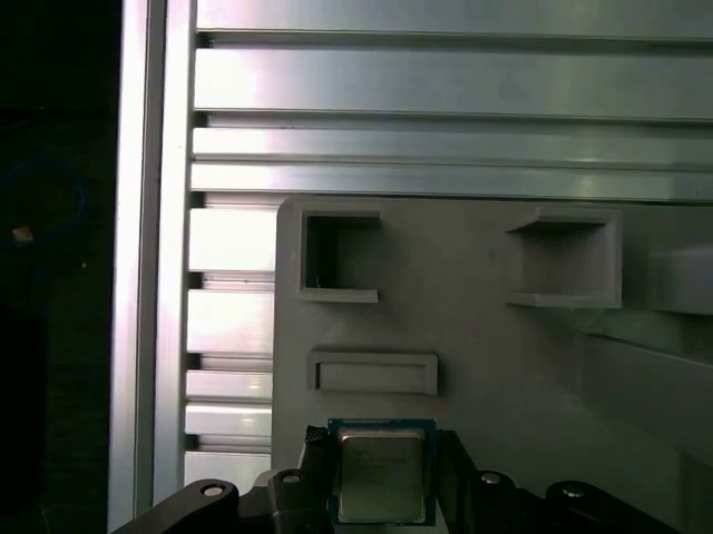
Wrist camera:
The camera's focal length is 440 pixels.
The camera is separated from the spot at (28,51) by 42 inches.
The spot at (635,419) has a depth from the camera of 6 inches.
The spot at (147,482) lies at roughly 9 inches from the camera.
Seen from the camera, of the spot at (35,272) and the spot at (198,57) the further one is the spot at (35,272).
